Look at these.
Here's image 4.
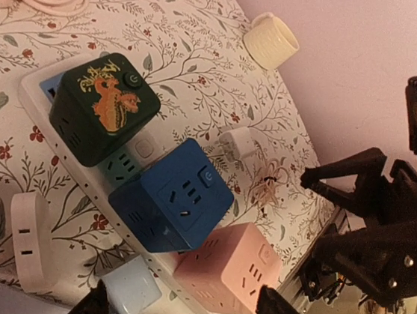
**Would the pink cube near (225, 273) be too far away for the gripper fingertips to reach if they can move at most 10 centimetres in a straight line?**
No.

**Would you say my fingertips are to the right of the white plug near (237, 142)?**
No.

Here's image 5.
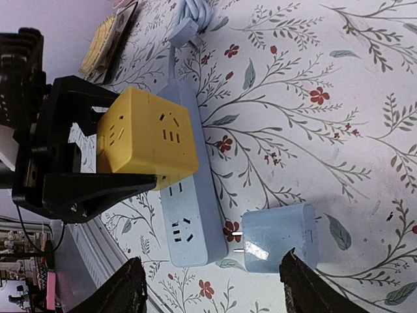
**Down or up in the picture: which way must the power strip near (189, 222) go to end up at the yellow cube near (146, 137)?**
up

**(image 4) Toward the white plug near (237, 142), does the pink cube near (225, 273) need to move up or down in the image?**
up

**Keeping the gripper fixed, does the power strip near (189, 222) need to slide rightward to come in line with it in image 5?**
Yes.

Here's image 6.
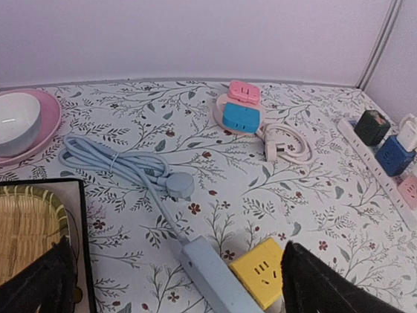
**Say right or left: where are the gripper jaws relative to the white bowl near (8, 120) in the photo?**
right

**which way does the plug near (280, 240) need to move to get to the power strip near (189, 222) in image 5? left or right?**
left

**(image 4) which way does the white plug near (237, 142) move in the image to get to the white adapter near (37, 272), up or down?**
down

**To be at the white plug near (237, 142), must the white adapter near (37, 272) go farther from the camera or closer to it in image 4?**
farther

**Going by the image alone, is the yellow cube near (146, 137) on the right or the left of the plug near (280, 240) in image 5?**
left

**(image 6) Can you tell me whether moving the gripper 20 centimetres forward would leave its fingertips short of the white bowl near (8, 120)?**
Yes.

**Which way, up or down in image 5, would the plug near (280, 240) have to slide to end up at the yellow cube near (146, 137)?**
up

